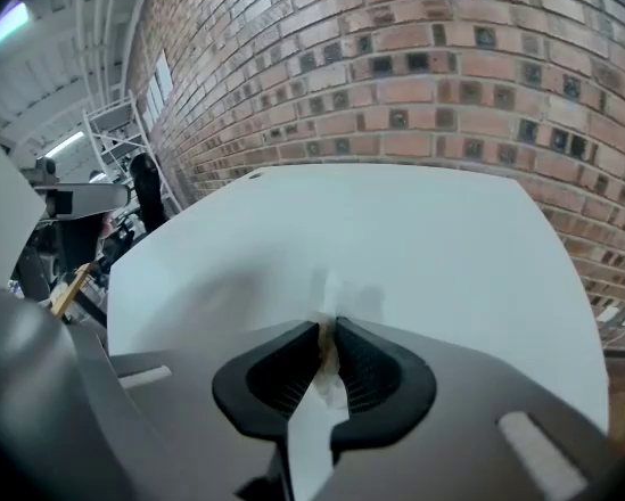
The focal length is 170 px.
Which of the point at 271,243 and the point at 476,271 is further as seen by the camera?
the point at 271,243

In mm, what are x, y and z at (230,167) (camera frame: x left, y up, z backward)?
(423, 409, -769)

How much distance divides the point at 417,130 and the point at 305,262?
37.6 cm

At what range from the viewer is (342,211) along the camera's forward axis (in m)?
0.246

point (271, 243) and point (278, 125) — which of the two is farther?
point (278, 125)

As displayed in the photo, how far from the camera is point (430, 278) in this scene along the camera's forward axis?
0.432ft

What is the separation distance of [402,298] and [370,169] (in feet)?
1.091

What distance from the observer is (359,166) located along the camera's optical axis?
38.5 cm

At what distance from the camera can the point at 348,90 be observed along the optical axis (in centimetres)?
29.8

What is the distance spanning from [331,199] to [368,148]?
22.6cm

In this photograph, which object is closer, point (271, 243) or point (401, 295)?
point (401, 295)

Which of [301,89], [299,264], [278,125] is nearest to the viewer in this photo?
[299,264]

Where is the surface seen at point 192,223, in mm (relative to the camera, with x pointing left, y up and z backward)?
(277, 57, -352)

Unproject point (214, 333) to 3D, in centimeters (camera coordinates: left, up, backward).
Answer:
(9.2, -7.8, -14.4)

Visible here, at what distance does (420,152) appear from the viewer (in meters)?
0.309

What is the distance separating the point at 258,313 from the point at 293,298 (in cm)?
3.4

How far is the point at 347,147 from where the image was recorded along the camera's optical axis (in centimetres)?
40.5

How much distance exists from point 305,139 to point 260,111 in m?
0.209

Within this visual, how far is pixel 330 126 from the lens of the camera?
1.277 feet

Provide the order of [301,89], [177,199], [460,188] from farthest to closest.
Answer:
[177,199] → [301,89] → [460,188]

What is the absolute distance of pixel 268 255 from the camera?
0.208 metres

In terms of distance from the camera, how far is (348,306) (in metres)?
0.141

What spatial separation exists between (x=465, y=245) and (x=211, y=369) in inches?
10.61
